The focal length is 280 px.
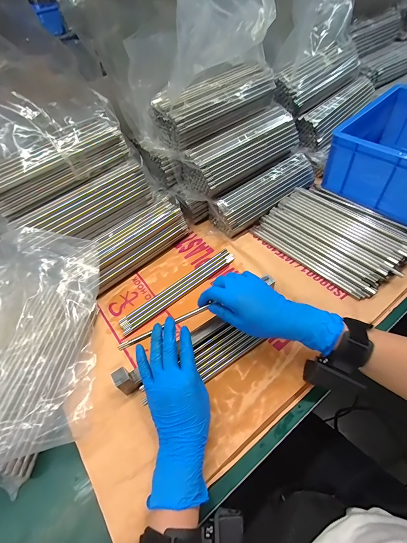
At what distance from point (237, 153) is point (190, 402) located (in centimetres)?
43.0

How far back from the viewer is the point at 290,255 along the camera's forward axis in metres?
0.522

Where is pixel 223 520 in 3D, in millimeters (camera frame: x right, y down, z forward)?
(20, 251, 281)

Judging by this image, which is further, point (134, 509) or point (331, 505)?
point (331, 505)

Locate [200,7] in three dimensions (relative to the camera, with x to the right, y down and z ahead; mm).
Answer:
(-3, -303, 321)

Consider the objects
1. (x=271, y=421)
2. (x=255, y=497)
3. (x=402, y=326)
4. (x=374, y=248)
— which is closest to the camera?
(x=271, y=421)

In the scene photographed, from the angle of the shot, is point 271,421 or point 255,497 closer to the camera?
point 271,421

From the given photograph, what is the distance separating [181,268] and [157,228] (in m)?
0.087

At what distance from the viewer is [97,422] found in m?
0.370

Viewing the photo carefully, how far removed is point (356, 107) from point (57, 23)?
66.5 centimetres

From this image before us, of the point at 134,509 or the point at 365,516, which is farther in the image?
the point at 365,516

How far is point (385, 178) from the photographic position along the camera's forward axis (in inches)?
20.42

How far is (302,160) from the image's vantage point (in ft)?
1.924

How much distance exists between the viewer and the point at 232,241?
0.558 metres

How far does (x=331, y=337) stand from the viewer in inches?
12.90

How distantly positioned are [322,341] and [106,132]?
46.3 centimetres

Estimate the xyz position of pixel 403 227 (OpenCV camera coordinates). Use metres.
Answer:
(0.371, -0.082, 0.518)

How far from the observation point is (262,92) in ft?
1.767

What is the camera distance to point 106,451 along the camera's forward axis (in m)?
0.348

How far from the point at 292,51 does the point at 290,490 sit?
0.807 meters

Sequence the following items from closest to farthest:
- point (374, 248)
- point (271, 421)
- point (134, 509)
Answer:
point (134, 509) < point (271, 421) < point (374, 248)

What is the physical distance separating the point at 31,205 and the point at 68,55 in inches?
10.22

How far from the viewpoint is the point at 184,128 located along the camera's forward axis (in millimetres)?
482
